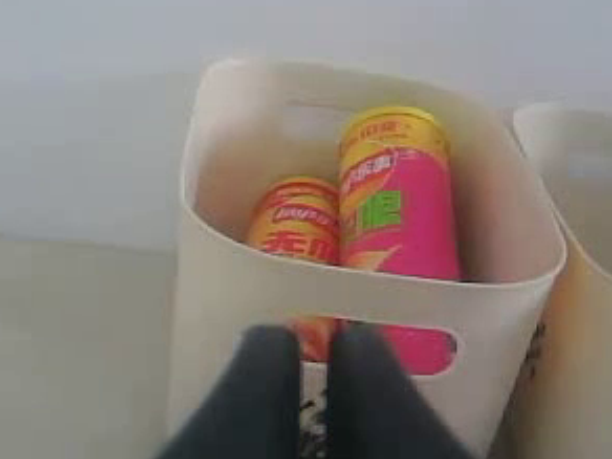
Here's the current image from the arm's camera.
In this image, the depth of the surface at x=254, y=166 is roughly 644 mm.
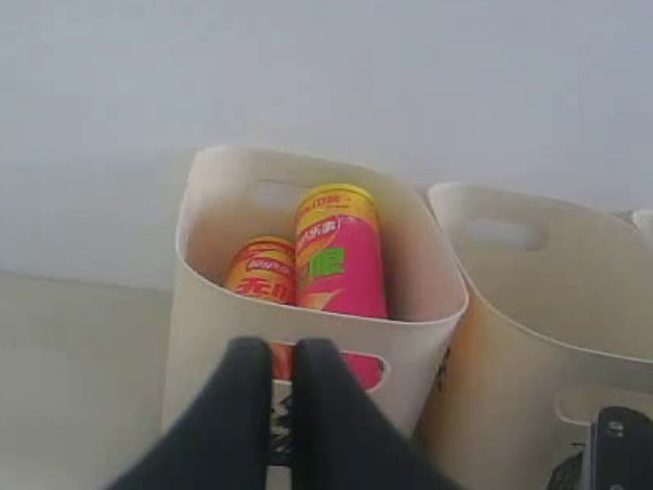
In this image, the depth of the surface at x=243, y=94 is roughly 608 mm.
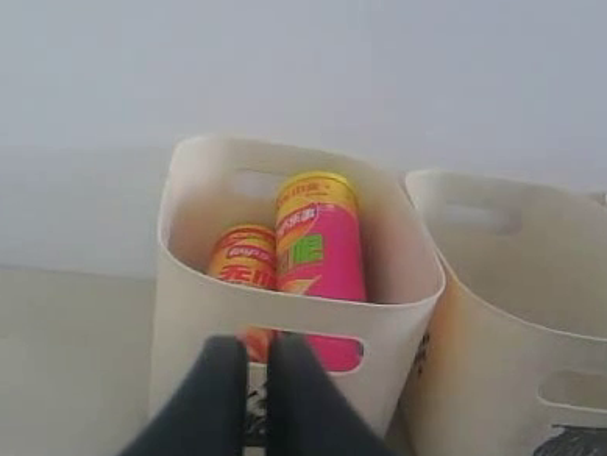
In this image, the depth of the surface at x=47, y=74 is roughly 592 mm.
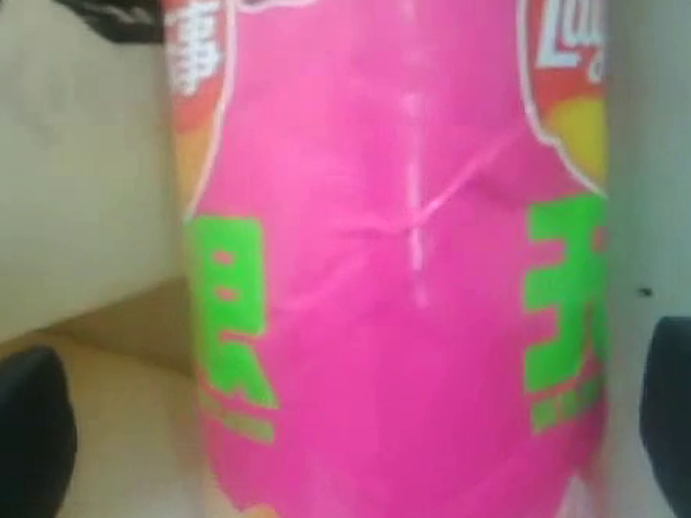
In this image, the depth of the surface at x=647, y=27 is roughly 135 mm.
